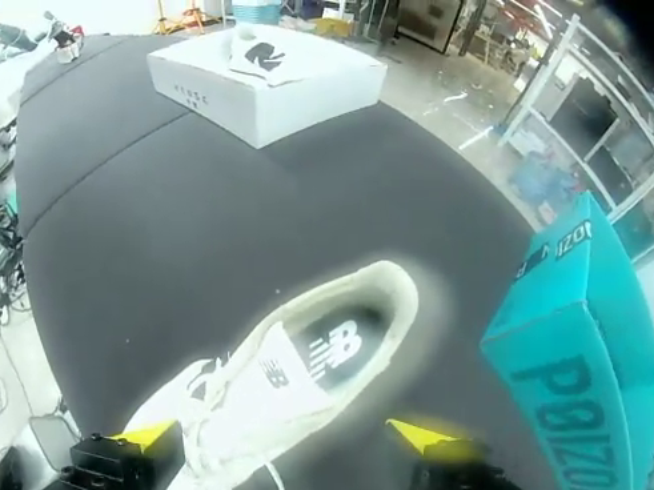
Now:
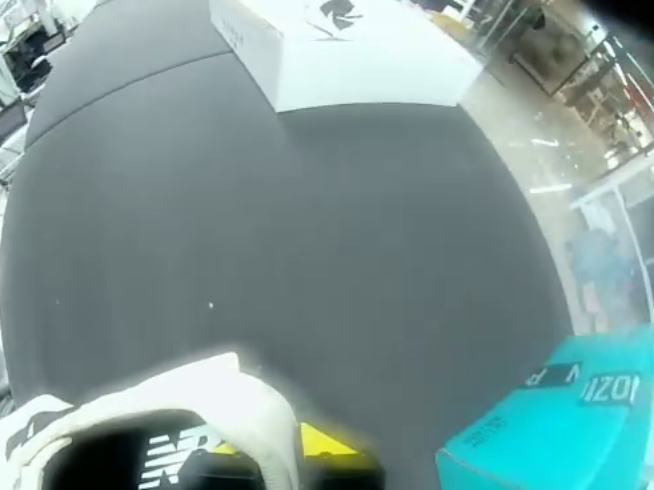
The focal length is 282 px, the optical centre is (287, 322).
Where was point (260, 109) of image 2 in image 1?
[242, 150]
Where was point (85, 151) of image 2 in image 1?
[100, 216]
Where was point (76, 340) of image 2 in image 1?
[158, 367]
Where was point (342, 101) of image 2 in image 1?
[300, 128]
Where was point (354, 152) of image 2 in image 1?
[326, 162]
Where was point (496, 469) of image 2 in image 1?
[524, 321]
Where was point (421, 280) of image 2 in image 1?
[410, 232]
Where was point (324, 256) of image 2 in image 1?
[340, 236]
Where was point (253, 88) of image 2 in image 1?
[229, 136]
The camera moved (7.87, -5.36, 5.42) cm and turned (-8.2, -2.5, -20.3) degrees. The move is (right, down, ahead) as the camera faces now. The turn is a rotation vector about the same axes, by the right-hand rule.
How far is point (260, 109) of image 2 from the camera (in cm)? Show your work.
Match in image 1: (242, 150)
Lens distortion: too large to triangulate
Depth by eye ≈ 24.8 cm
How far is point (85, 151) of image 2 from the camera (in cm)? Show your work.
Match in image 1: (100, 216)
Lens distortion: too large to triangulate
Depth by eye ≈ 23.3 cm
